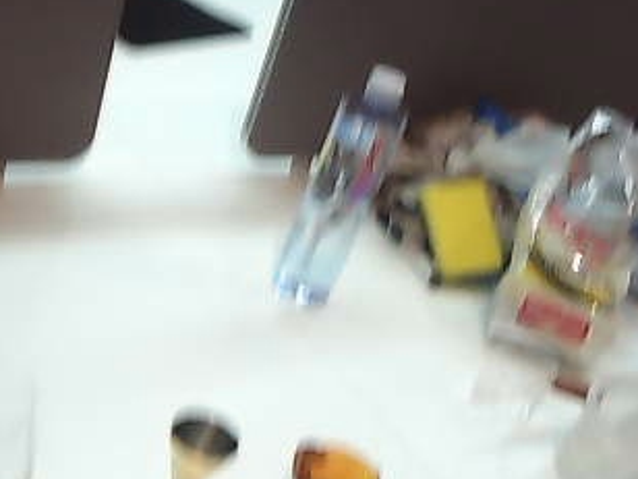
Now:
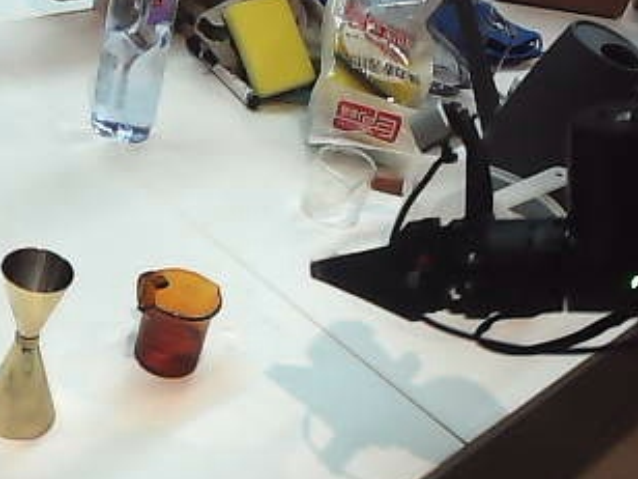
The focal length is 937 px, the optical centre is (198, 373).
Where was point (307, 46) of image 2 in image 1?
[499, 237]
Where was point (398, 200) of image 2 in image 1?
[579, 404]
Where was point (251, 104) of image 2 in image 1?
[433, 282]
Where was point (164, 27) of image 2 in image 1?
[360, 206]
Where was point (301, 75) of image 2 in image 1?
[488, 262]
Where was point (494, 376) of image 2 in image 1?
out of view
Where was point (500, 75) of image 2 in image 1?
out of view
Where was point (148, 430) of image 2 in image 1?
out of view
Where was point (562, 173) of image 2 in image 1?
out of view
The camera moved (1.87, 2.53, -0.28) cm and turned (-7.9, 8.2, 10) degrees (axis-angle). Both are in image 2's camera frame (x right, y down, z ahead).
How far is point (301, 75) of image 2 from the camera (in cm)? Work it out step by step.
In image 1: (488, 262)
Lens distortion: small
Without the rotation = (488, 262) rotated by (7.9, -8.2, -10) degrees = (319, 97)
Disparity in y = 97 - 75 = 22 px
Pixels from centre = 97 - 373 = -276 px
Depth = (focal length * move down - pixels from centre * move ahead) / disparity = (937 * 2.53 - (-276) * (-0.28)) / 22 = (2370.61 - 77.28) / 22 = 2293.33 / 22 = 104.2 cm
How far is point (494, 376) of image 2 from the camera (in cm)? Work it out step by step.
In image 1: out of view, so can't triangulate
Depth by eye: about 78.9 cm
